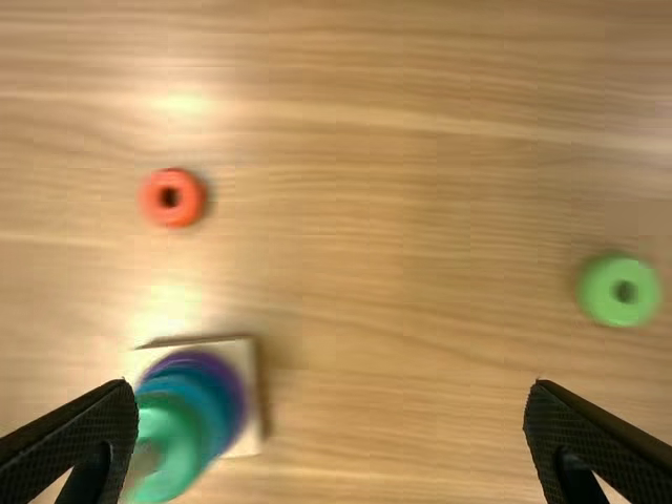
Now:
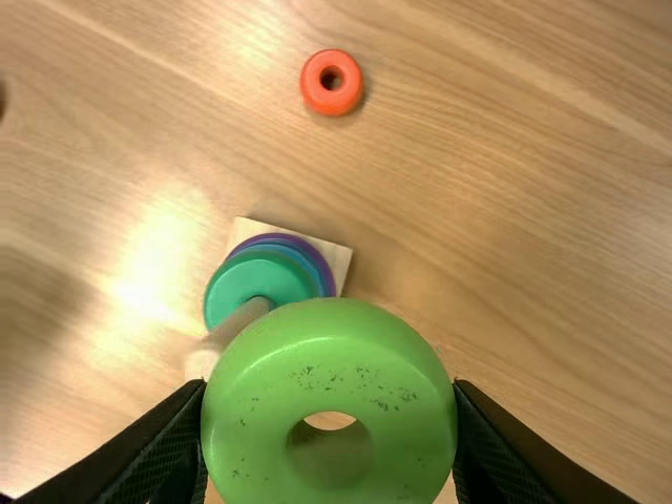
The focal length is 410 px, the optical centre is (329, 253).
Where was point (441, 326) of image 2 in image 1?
[361, 375]
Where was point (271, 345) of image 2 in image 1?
moved
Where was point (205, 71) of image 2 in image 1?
[56, 229]
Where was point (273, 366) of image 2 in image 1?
moved
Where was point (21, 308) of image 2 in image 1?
out of view
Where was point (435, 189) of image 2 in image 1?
[304, 252]
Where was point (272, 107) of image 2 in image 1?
[128, 237]
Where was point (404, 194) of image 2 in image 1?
[278, 268]
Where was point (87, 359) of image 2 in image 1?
out of view
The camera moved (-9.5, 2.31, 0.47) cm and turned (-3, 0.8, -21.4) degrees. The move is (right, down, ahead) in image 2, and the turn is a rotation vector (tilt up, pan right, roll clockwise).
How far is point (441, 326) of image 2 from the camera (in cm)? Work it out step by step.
In image 1: (361, 375)
Lens distortion: small
Corrected for the turn = (361, 375) rotated by (3, -0.8, 21.4) degrees = (313, 355)
Parallax in x = 313 - 441 = -128 px
Pixels from centre = 313 - 329 = -16 px
Depth = (focal length × move right - pixels from centre × move ahead) / parallax = (410 × (-9.5) - (-16) × 0.47) / (-128) = (-3895 - (-7.52)) / (-128) = -3887.48 / (-128) = 30.4 cm
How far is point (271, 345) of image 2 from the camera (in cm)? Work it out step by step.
In image 1: it moved, so can't triangulate
Depth by eye ≈ 7.5 cm
